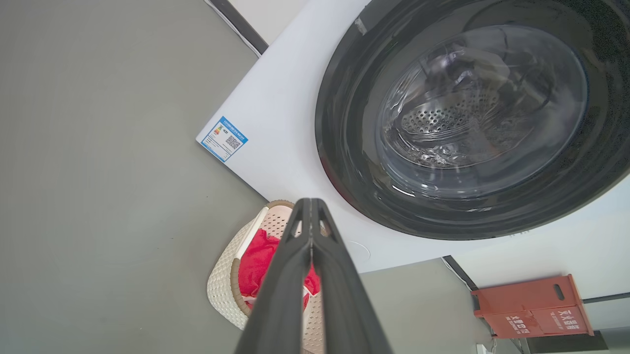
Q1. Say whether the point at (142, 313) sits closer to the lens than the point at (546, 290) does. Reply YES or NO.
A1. YES

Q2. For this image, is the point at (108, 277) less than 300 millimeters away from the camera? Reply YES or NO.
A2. NO

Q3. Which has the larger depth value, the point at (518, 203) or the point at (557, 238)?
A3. The point at (557, 238)

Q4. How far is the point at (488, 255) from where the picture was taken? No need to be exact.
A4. 1067 millimeters

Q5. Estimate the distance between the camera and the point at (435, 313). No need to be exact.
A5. 958 millimeters

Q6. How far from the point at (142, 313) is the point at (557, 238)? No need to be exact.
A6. 1342 millimeters

